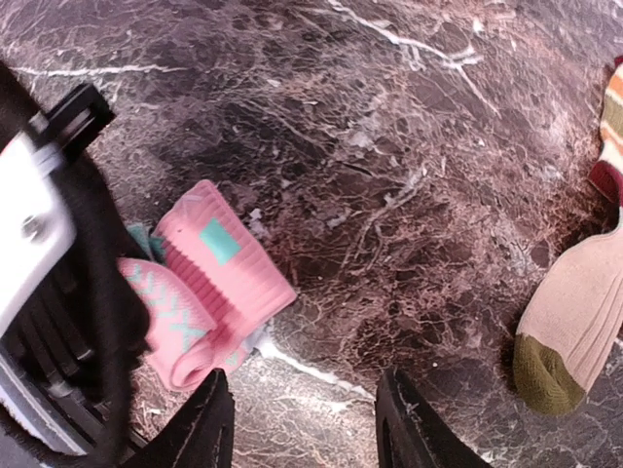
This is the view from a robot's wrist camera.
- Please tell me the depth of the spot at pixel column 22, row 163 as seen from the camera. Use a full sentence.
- The spot at pixel column 22, row 163 lies at roughly 0.066 meters from the camera.
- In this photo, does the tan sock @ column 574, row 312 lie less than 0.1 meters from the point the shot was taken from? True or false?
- False
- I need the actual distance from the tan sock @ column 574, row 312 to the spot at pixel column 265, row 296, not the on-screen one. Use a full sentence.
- The Euclidean distance from the tan sock @ column 574, row 312 to the spot at pixel column 265, row 296 measures 0.190 meters.
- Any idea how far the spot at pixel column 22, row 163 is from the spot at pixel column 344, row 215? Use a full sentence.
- distance from the spot at pixel column 22, row 163 to the spot at pixel column 344, row 215 is roughly 0.158 meters
